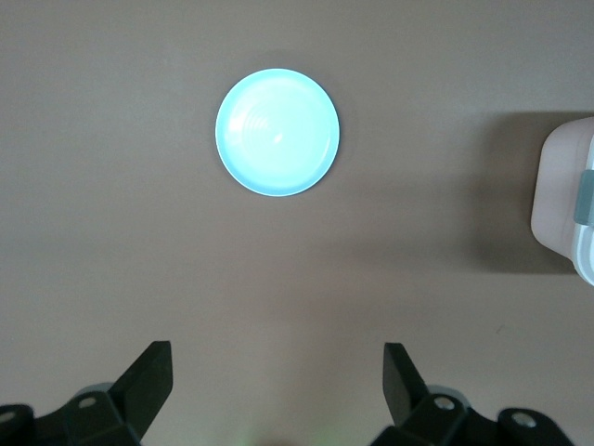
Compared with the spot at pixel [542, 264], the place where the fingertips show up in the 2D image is lower.
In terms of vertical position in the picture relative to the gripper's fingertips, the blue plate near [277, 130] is further up.
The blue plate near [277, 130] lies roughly 0.437m from the fingertips.
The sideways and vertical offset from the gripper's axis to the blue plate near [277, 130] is 0.025m to the left and 0.174m up.
